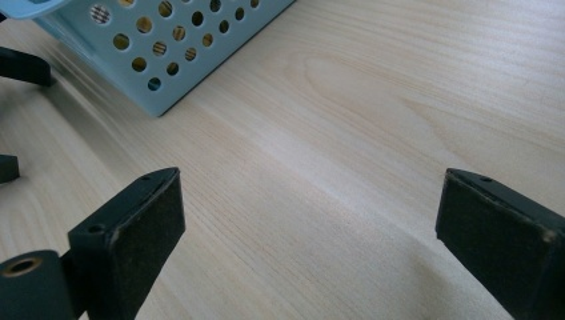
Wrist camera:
quick q: the spot at 147,220 under 10 centimeters from the cam?
yes
I need the actual distance from the spot at 183,83 to the spot at 549,15, not the on-screen one. Answer in cm.
22.5 centimeters
Find the depth of the spot at 179,282. Answer in cm.
13.5 centimeters
